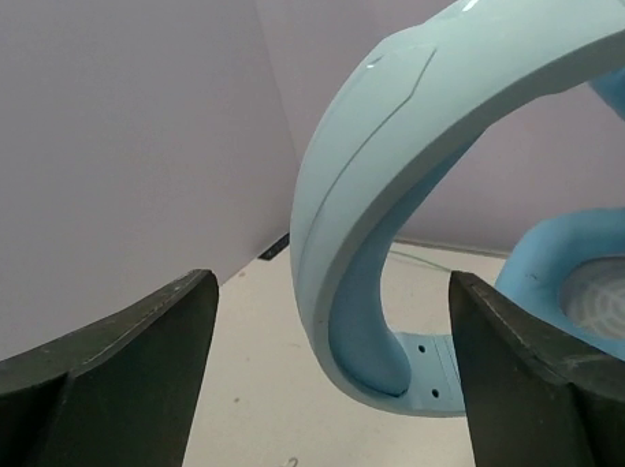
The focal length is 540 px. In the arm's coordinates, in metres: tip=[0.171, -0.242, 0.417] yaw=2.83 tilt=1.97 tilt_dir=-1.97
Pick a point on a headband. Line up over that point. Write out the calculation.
Headband: at (374, 152)
Spot straight below the gripper: (330, 283)
Gap right in the image ≈ 0.019 m
Gap up in the image ≈ 0.001 m
Image right, in the arm's axes = (cos(yaw), sin(yaw)) = (cos(2.83), sin(2.83)) = (-0.952, 0.307)
Image up, in the arm's axes = (-sin(yaw), cos(yaw)) = (-0.307, -0.952)
Move = gap right · image right + gap up · image up = 0.019 · (-0.952, 0.307) + 0.001 · (-0.307, -0.952) = (-0.018, 0.005) m
Target = tip + move = (0.171, -0.242) + (-0.018, 0.005) = (0.153, -0.237) m
Distance to move = √((-0.018)² + 0.005²) = 0.019 m
Already lined up (within 0.02 m)? 0.019 < 0.02, so yes
